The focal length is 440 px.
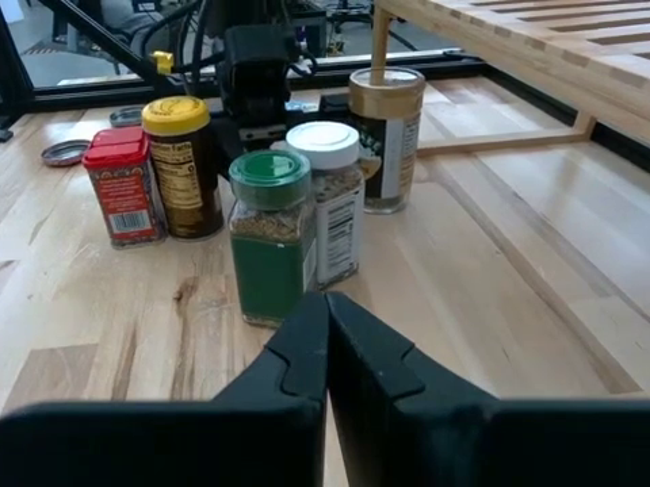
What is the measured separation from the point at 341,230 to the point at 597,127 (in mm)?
395

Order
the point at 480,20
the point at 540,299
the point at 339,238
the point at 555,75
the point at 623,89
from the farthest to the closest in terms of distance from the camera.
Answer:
1. the point at 540,299
2. the point at 339,238
3. the point at 480,20
4. the point at 555,75
5. the point at 623,89

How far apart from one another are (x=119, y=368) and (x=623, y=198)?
0.436m

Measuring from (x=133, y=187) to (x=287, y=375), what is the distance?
0.297m

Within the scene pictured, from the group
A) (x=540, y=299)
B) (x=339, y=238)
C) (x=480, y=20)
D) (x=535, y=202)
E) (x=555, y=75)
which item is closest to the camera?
(x=555, y=75)

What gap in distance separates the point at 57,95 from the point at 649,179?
0.756 meters

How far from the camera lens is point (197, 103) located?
31.8 centimetres

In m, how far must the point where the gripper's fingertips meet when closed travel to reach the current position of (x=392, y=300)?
0.201

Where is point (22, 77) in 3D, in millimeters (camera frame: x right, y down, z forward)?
(-441, -242, 601)

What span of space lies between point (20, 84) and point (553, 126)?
72.2cm

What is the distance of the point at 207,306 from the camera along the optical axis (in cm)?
29.8

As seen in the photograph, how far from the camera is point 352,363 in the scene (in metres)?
0.078

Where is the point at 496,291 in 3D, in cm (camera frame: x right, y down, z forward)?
(11.6, 3.3, 31.4)

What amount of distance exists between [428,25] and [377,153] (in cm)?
9.8

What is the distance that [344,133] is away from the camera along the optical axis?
0.271 m

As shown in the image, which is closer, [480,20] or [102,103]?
[480,20]

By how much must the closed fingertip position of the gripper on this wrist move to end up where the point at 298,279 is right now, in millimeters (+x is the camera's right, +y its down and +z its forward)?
(-16, 2, 146)

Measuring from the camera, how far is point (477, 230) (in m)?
0.373

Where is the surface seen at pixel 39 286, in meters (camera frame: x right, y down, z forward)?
(-0.215, 0.032, 0.312)

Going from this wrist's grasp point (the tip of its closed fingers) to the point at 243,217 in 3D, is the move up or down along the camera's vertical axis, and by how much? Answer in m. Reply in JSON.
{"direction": "up", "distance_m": 0.033}

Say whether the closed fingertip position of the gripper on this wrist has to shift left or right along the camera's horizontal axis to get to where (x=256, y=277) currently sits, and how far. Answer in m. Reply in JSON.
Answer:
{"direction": "left", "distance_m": 0.041}

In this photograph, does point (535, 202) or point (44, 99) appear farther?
point (44, 99)

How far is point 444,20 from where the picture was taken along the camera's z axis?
0.894 feet

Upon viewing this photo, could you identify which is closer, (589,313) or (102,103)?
(589,313)

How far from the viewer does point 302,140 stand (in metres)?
0.265

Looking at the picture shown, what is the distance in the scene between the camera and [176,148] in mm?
310

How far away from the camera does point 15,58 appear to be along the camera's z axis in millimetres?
587
